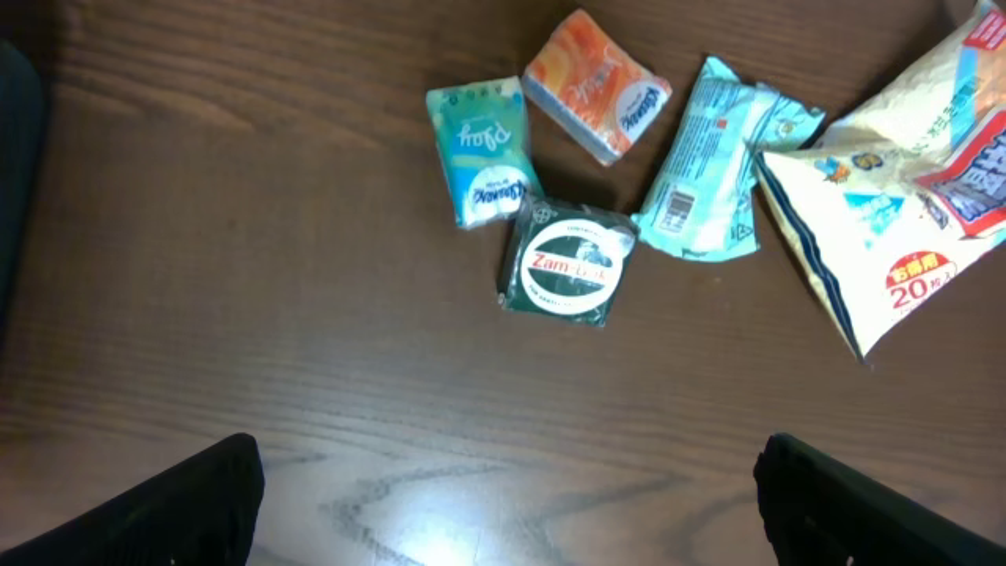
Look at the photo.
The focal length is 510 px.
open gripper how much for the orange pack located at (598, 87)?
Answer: The breadth of the orange pack located at (598, 87) is about 2.9 inches.
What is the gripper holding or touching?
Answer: nothing
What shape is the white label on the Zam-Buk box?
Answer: round, like a ring
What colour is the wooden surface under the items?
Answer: brown
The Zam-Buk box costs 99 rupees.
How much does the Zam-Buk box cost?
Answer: 99 rupees
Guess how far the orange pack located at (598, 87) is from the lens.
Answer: The distance between the lens and the orange pack located at (598, 87) is 11.2 inches.
